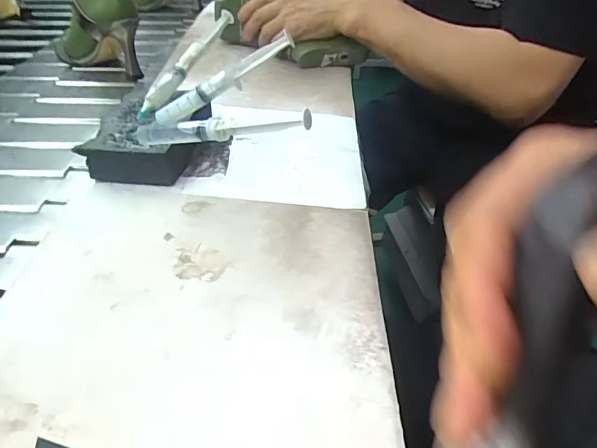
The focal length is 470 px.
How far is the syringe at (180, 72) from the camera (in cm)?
47.0
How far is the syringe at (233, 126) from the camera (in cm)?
37.8
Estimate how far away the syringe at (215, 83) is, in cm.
40.4
